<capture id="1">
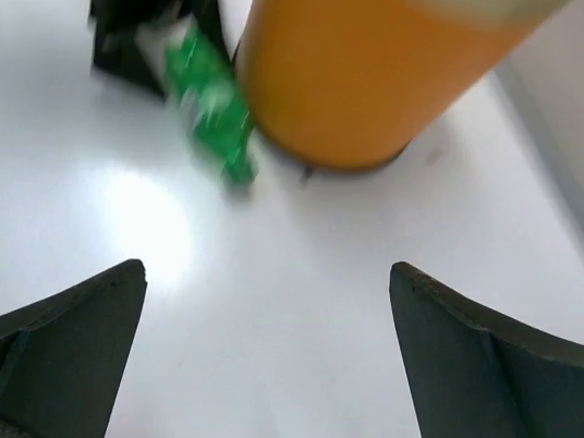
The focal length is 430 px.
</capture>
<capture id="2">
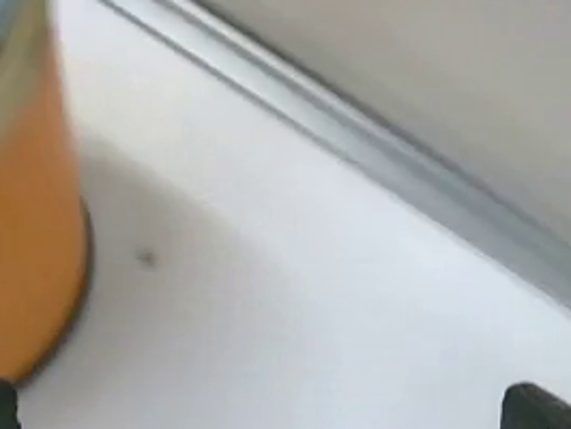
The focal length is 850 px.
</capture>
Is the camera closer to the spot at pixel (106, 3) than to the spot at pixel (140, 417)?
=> Nope
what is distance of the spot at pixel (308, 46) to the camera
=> 0.629 meters
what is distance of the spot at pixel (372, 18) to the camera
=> 0.569 meters
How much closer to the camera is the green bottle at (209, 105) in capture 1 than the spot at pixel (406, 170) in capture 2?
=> 0.224 meters
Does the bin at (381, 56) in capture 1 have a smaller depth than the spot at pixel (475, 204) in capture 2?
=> Yep
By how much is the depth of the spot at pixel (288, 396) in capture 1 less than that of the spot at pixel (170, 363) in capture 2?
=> 0.128 meters
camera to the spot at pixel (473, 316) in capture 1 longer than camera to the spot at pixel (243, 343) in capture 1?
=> Nope
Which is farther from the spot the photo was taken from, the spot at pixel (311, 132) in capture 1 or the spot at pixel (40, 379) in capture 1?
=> The spot at pixel (311, 132) in capture 1
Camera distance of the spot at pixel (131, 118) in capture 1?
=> 0.437 meters
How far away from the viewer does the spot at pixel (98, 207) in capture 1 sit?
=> 0.402 meters
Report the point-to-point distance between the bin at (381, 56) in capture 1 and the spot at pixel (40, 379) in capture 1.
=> 0.282 meters
